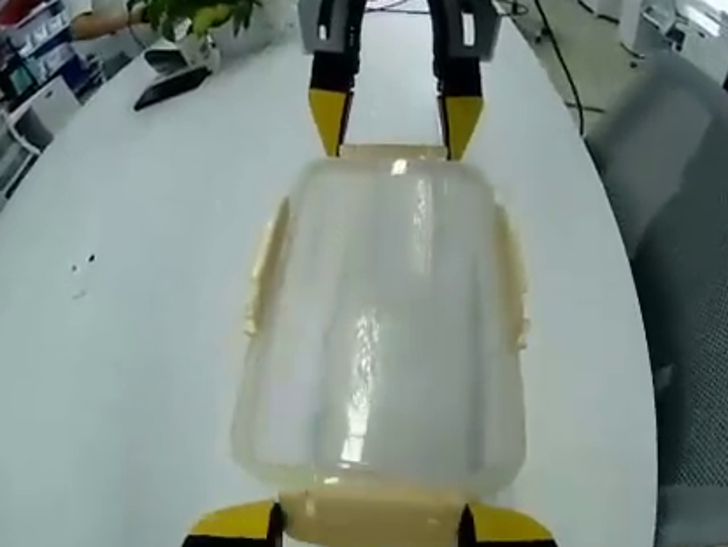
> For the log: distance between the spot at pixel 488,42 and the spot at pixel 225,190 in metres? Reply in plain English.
Estimated: 0.317 m.
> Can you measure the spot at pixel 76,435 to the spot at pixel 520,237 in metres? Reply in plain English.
approx 0.452 m
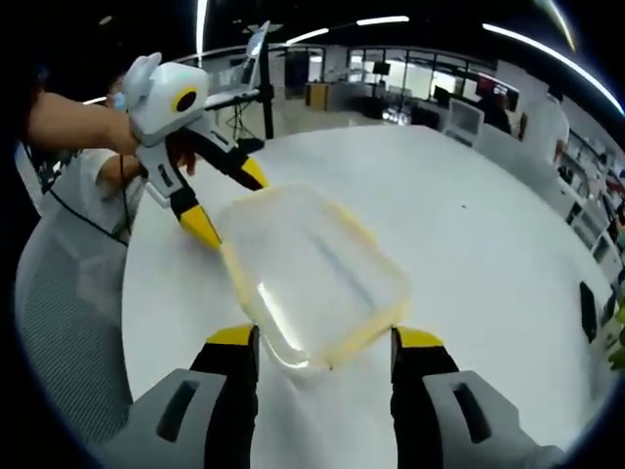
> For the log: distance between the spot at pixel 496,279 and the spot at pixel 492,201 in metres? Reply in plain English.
Estimated: 0.264 m.
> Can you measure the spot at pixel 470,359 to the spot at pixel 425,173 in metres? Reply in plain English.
approx 0.401 m
